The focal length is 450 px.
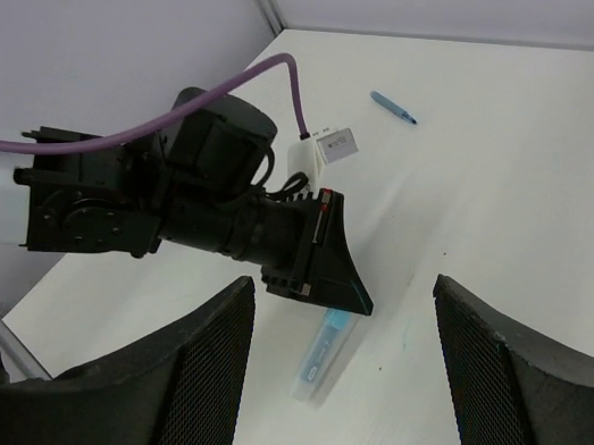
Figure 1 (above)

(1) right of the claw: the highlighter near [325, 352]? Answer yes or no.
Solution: no
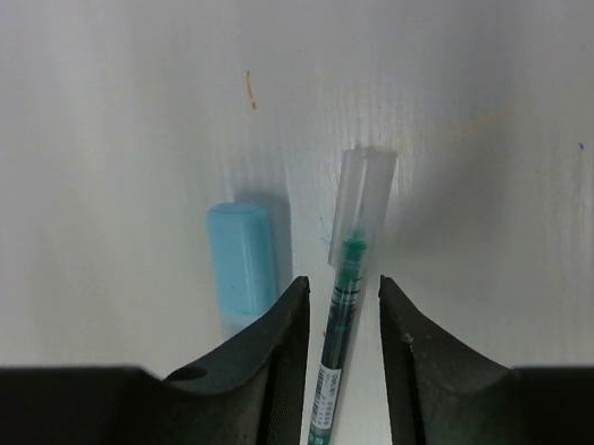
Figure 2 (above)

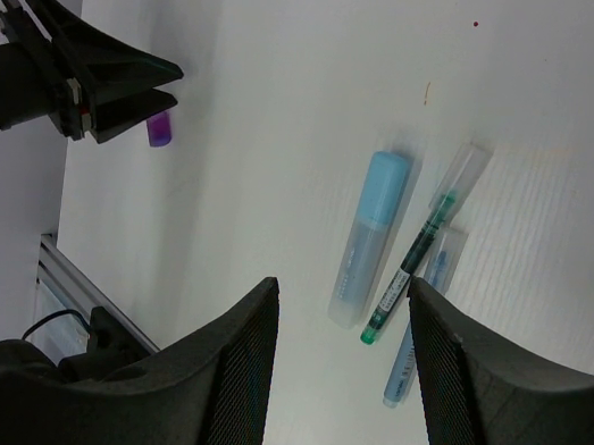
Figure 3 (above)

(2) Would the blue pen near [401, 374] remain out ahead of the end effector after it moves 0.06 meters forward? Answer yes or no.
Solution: no
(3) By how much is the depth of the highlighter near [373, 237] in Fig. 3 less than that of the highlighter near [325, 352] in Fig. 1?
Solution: 0.170 meters
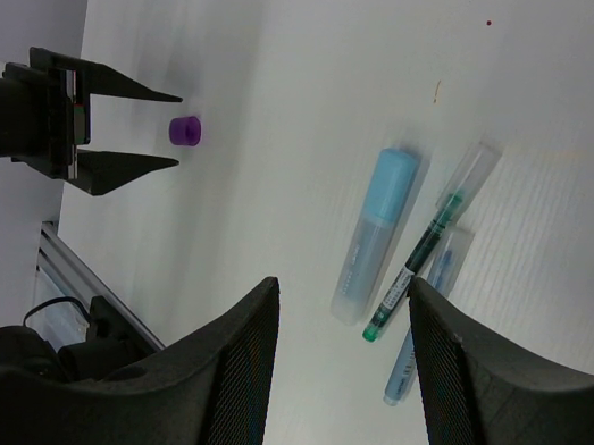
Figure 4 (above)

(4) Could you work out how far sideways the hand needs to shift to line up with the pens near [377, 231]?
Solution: 0.020 meters to the right
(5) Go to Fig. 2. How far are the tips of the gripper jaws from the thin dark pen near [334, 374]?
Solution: about 0.041 meters
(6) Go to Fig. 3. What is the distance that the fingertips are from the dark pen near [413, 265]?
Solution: about 0.123 meters
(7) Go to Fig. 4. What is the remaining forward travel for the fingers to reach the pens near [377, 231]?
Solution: about 0.094 meters
